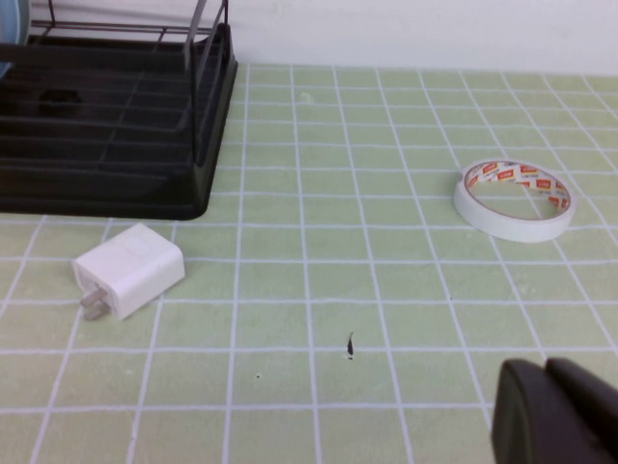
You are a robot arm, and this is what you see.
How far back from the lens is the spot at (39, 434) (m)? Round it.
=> 0.32
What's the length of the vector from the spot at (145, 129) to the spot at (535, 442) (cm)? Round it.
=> 49
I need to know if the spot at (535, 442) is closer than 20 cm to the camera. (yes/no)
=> yes
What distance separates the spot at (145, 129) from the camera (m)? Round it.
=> 0.52
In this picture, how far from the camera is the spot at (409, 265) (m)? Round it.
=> 0.45
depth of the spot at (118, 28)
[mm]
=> 692
